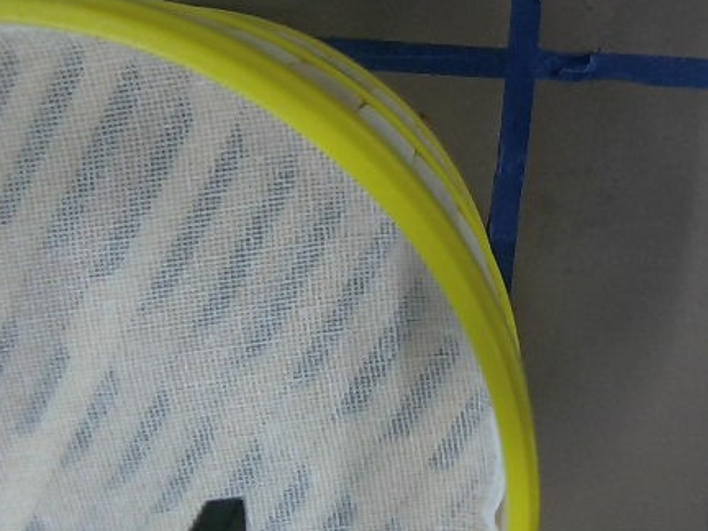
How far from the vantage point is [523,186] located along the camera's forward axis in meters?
0.263

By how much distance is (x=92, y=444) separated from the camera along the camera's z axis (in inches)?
8.30

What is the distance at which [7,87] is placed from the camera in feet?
0.584

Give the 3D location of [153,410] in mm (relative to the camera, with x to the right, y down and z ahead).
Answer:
(-52, 38, 206)

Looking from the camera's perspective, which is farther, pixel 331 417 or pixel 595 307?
pixel 595 307

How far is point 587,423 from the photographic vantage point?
0.942 ft

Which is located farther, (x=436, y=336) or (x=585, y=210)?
(x=585, y=210)

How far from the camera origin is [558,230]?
10.49 inches

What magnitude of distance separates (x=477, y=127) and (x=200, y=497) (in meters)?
0.146

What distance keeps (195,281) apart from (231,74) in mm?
63

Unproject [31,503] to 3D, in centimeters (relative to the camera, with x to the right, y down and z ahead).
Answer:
(-8.7, 6.5, 21.8)

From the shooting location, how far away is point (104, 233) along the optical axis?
0.192 m

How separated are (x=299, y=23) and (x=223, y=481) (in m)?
0.147

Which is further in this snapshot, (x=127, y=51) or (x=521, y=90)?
(x=521, y=90)

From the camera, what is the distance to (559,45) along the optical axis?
248 mm

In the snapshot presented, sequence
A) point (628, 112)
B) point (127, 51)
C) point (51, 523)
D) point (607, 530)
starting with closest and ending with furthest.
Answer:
point (127, 51), point (51, 523), point (628, 112), point (607, 530)

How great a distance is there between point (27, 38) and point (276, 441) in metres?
0.114

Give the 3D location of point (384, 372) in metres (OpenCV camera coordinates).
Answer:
(0.008, 0.027, 0.191)

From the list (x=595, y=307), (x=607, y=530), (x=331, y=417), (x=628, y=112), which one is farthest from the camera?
(x=607, y=530)

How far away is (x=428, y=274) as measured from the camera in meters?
0.176

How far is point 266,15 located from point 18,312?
123 mm

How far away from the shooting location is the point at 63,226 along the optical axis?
0.192m
